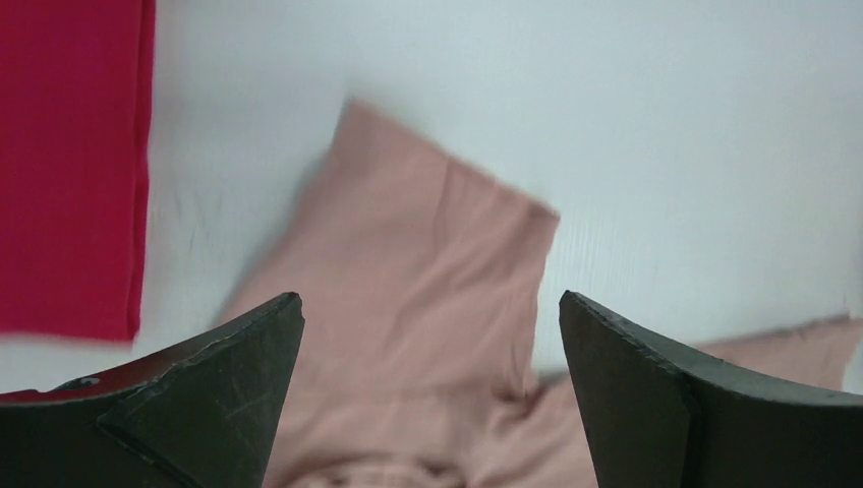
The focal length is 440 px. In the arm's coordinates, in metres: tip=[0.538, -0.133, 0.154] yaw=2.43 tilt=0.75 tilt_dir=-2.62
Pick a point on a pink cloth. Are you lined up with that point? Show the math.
Pink cloth: pixel (408, 256)
Going straight down, the gripper lands at: (374, 238)
Error right in the image ≈ 0.022 m
Error up in the image ≈ -0.014 m
Image right, in the arm's axes = (cos(yaw), sin(yaw)) = (cos(2.43), sin(2.43)) = (-0.757, 0.653)
Image up, in the arm's axes = (-sin(yaw), cos(yaw)) = (-0.653, -0.757)
Move = error right × image right + error up × image up = 0.022 × (-0.757, 0.653) + (-0.014) × (-0.653, -0.757) = (-0.008, 0.025) m
New position = tip + move = (0.538, -0.133) + (-0.008, 0.025) = (0.530, -0.108) m
Distance to move = √((-0.008)² + 0.025²) = 0.026 m
Lined up (within 0.02 m)? 0.026 ≥ 0.02, so no
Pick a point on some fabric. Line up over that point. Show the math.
Fabric: pixel (76, 45)
Going straight down, the gripper lands at: (374, 238)
Error right in the image ≈ -0.139 m
Error up in the image ≈ 0.100 m
Image right, in the arm's axes = (cos(yaw), sin(yaw)) = (cos(2.43), sin(2.43)) = (-0.757, 0.653)
Image up, in the arm's axes = (-sin(yaw), cos(yaw)) = (-0.653, -0.757)
Move = error right × image right + error up × image up = -0.139 × (-0.757, 0.653) + 0.100 × (-0.653, -0.757) = (0.040, -0.166) m
New position = tip + move = (0.538, -0.133) + (0.040, -0.166) = (0.578, -0.299) m
Distance to move = √(0.040² + (-0.166)²) = 0.171 m
Lined up before the move (within 0.02 m)? 0.171 ≥ 0.02, so no
